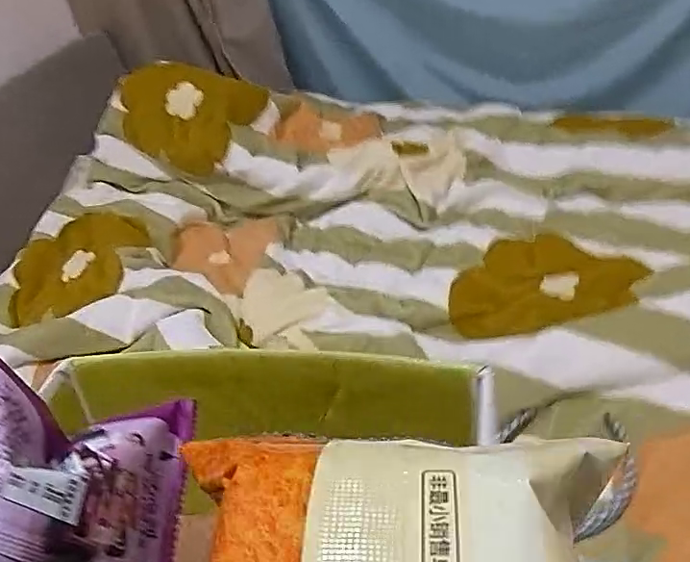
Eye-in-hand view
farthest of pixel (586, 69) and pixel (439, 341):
pixel (586, 69)
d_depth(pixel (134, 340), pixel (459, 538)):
71.5cm
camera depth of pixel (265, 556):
8.3cm
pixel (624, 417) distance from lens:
54.6cm
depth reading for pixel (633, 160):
88.4cm
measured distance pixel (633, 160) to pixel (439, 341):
49.7cm
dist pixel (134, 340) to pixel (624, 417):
63.8cm
